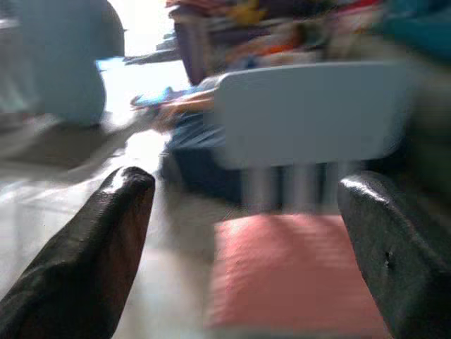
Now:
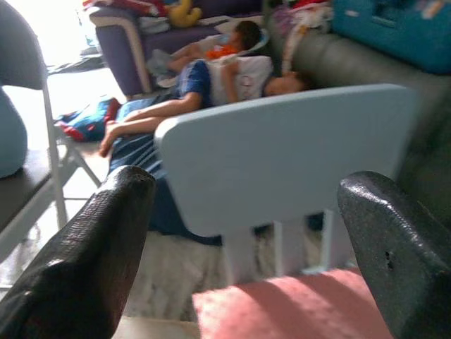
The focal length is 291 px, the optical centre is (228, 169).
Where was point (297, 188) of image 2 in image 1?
[310, 138]
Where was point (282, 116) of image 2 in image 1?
[300, 78]
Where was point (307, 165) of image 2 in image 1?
[319, 120]
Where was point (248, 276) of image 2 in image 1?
[266, 209]
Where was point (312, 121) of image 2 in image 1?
[324, 83]
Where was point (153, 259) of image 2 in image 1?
[197, 213]
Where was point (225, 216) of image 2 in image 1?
[252, 152]
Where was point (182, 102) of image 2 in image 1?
hidden
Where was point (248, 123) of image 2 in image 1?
[274, 81]
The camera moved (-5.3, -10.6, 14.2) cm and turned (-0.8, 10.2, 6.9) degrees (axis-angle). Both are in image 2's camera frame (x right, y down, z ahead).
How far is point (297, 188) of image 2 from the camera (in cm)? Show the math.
In image 1: (310, 138)
Lens distortion: small
Without the rotation = (310, 138) rotated by (0.8, -10.2, -6.9) degrees = (252, 129)
Shift in y = 129 - 188 = -59 px
Pixels from centre = 129 - 169 = -40 px
Depth = (focal length * move down - pixels from centre * move ahead) / shift = (291 * (-10.6) - (-40) * 14.2) / (-59) = (-3084.6 - (-568)) / (-59) = -2516.6 / (-59) = 42.7 cm
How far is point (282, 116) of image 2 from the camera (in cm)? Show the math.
In image 1: (300, 78)
Lens distortion: small
Without the rotation = (300, 78) rotated by (0.8, -10.2, -6.9) degrees = (236, 71)
Shift in x = 236 - 282 = -46 px
Pixels from centre = 236 - 228 = 8 px
Depth = (focal length * move right - pixels from centre * move ahead) / shift = (291 * (-5.3) - 8 * 14.2) / (-46) = (-1542.3 - 113.6) / (-46) = -1655.9 / (-46) = 36.0 cm
